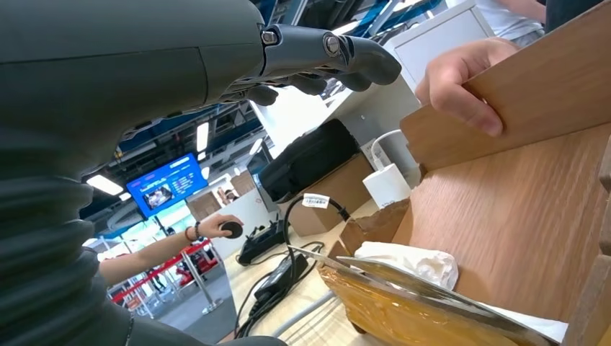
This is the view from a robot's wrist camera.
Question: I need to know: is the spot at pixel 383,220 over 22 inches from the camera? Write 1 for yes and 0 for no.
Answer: 0

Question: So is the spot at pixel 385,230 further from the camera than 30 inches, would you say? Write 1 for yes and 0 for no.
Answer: 0

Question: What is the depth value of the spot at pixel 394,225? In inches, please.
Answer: 12.0 inches

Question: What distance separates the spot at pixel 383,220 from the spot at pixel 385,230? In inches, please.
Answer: 0.4 inches

